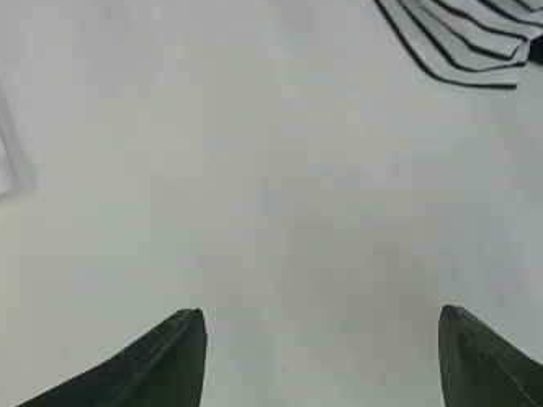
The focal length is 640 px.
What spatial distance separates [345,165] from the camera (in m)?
0.440

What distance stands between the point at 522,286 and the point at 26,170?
0.333m

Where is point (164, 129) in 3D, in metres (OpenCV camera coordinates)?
(-0.069, -0.047, 0.424)

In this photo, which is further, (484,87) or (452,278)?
(484,87)

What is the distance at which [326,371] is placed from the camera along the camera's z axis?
38.3 cm

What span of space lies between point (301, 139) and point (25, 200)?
0.179m

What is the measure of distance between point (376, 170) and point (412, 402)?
15.8cm

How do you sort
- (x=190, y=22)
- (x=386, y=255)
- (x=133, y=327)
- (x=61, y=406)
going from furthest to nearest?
(x=190, y=22) → (x=386, y=255) → (x=133, y=327) → (x=61, y=406)

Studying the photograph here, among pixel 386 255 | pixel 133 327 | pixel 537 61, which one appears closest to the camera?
pixel 133 327

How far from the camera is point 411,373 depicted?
0.393m

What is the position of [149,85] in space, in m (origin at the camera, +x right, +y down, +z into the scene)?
(-0.080, -0.077, 0.435)

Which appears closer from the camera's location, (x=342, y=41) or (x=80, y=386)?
(x=80, y=386)

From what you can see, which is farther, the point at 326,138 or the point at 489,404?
the point at 326,138

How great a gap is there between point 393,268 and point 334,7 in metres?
0.207

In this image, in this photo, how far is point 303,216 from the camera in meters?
0.420

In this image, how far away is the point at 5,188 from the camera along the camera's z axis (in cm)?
36.9

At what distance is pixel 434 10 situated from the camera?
0.464 m

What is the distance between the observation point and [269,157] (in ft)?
1.415

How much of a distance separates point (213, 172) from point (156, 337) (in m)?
0.300

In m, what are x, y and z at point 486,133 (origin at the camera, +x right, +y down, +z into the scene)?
(0.162, -0.053, 0.475)

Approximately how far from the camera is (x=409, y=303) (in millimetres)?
411

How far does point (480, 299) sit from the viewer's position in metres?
0.422

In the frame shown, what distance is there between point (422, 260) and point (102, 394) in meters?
0.354
